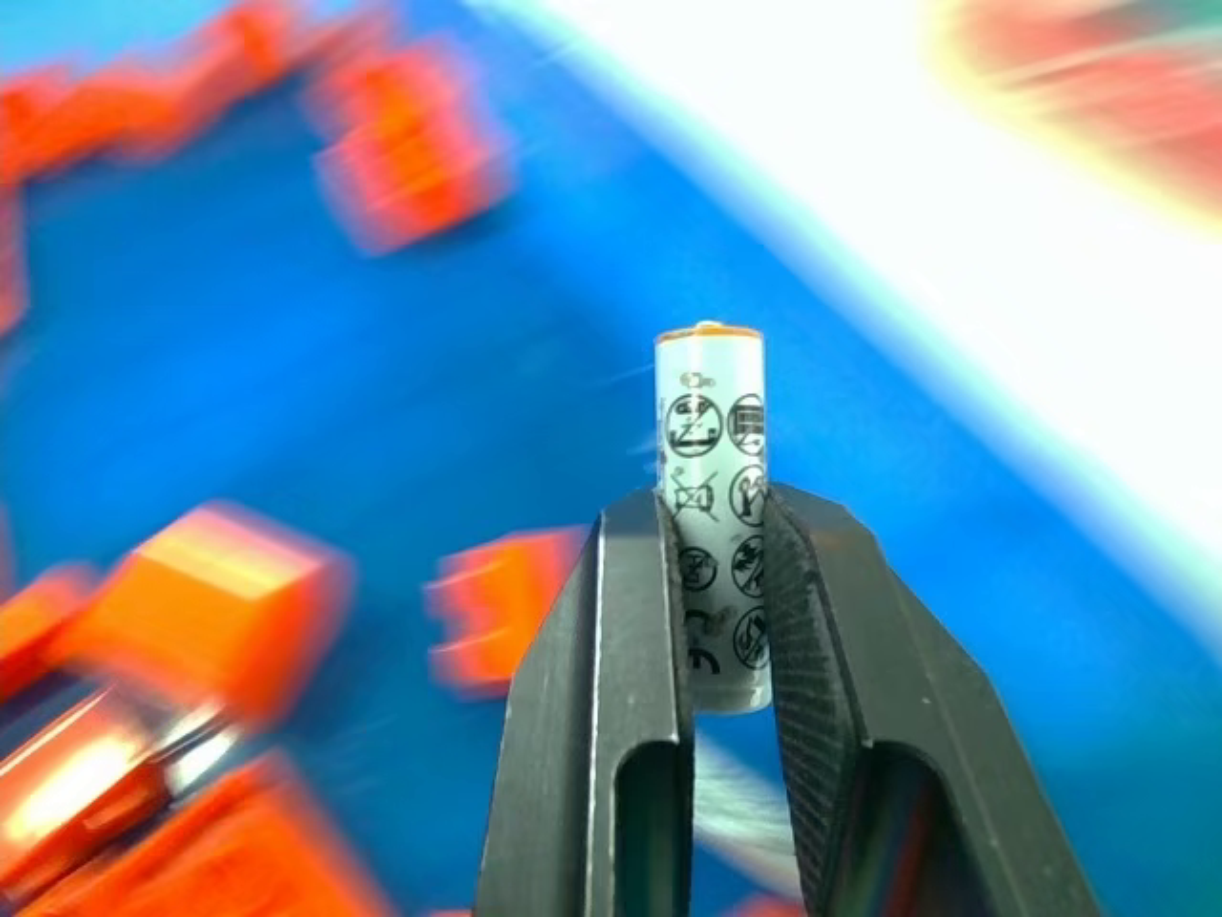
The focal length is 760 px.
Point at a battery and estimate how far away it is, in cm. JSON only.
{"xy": [711, 363], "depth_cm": 9.3}
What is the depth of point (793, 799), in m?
0.074
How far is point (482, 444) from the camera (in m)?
0.189
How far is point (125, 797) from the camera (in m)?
0.134
